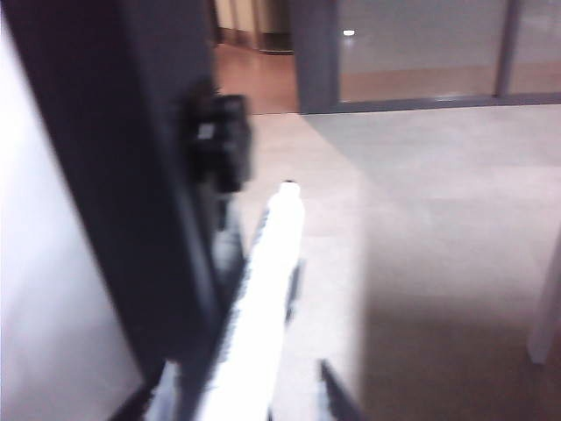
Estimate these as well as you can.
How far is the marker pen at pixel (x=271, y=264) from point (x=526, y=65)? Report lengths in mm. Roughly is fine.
approx. 2837mm

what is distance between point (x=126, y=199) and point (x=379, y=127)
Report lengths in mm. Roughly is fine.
approx. 2581mm

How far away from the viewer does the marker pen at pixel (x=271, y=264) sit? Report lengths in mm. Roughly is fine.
approx. 125mm

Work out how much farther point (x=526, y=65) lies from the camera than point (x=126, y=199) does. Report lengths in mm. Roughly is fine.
approx. 2312mm

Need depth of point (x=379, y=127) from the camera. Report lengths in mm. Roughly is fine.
approx. 2536mm

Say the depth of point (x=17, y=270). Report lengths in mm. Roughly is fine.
approx. 127mm

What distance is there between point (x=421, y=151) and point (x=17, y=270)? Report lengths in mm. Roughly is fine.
approx. 2234mm

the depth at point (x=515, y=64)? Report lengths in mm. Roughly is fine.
approx. 2395mm

